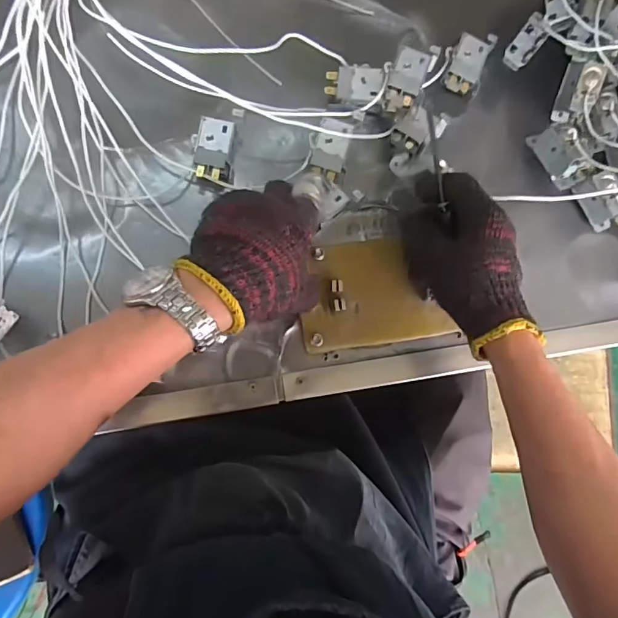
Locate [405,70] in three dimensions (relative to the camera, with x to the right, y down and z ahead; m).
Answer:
(0.088, -0.217, 0.433)

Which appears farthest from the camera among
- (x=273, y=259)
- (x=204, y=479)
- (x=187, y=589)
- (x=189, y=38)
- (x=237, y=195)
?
(x=189, y=38)

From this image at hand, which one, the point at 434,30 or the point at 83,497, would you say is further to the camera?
the point at 434,30

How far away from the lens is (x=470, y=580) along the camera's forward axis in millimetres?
1204

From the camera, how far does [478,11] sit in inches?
19.81

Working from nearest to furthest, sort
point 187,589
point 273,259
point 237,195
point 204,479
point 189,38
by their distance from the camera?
1. point 187,589
2. point 273,259
3. point 237,195
4. point 204,479
5. point 189,38

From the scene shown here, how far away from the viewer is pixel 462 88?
484mm

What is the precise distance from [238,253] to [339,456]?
0.857 ft

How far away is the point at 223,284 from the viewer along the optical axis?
298 mm

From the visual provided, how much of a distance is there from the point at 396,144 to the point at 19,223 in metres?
0.355

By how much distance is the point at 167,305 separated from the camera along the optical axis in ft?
0.934

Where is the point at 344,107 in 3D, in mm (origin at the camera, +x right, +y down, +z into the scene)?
(33, -192, 453)

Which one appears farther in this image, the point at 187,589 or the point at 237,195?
the point at 237,195

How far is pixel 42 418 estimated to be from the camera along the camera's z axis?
23.9 cm

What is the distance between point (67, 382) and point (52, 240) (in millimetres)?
239

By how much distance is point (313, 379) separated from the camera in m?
0.481

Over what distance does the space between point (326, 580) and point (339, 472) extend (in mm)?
169

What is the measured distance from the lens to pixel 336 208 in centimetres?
43.2

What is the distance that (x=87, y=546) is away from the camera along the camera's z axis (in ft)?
1.330

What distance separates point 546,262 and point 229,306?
36.0cm

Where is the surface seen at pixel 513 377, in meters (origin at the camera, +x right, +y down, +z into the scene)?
(0.152, 0.051, 0.346)

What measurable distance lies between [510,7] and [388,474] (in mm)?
505

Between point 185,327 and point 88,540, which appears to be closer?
point 185,327
